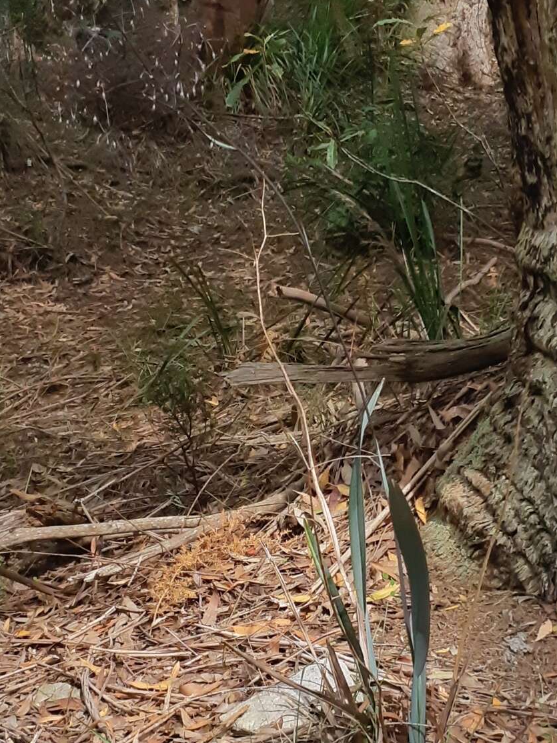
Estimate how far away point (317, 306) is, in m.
3.543
